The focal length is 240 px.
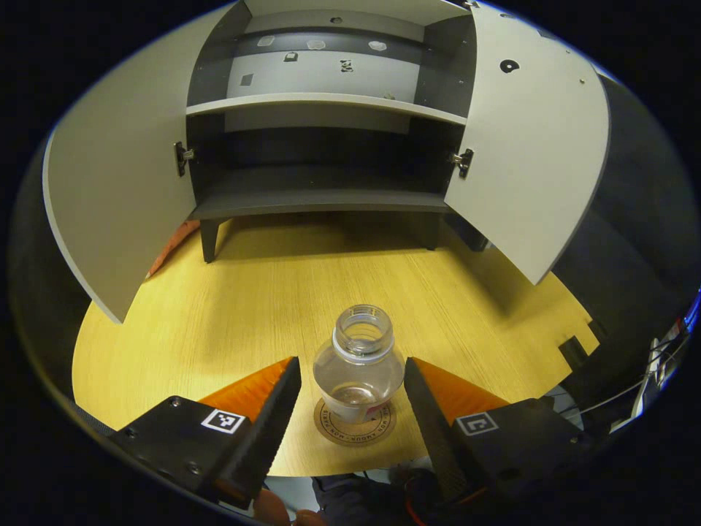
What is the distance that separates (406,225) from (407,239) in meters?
0.061

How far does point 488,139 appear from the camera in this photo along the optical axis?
0.835ft

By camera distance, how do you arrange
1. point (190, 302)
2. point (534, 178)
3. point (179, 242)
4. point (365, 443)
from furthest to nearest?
point (179, 242), point (190, 302), point (534, 178), point (365, 443)

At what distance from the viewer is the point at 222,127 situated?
1.309 ft

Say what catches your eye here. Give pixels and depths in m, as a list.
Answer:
- yellow wood-grain tabletop [239,307]: 0.309 m
- grey open-doored cabinet [319,201]: 0.349 m
- round brown printed coaster [355,431]: 0.170 m

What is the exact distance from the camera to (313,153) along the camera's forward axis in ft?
1.701

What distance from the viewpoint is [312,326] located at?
297 mm

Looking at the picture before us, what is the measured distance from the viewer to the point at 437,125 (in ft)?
1.241

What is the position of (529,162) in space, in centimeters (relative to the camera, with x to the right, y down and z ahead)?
(22.1, -14.3, 19.9)

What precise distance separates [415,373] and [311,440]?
0.161 metres

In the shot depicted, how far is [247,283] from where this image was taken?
1.142ft

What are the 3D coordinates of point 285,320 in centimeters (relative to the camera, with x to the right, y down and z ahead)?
(-9.0, 8.9, 30.1)

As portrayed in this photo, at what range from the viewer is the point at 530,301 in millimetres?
356

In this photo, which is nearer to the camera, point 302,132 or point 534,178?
point 534,178

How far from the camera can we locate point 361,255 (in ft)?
1.403

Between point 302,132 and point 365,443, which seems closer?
point 365,443

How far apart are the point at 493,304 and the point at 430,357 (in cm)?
17.7

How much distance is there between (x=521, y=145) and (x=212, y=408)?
1.288 ft
